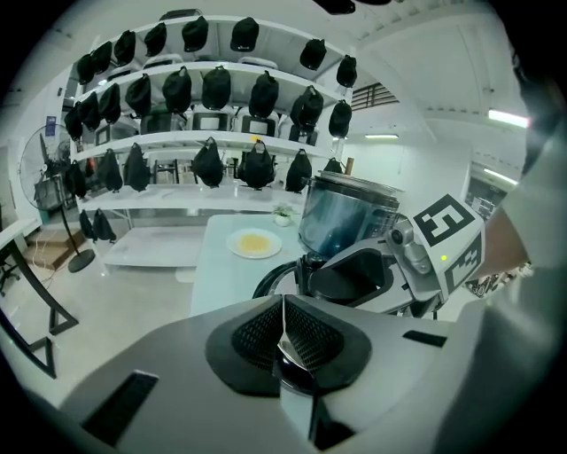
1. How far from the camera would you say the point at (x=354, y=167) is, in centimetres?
428.2cm.
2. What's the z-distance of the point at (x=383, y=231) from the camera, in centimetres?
25.0cm.
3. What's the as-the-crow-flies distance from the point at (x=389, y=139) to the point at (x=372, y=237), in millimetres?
5094mm.
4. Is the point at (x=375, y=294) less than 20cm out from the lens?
Yes.
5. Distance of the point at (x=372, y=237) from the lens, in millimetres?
254mm.
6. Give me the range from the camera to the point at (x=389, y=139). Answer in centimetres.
306.7cm.
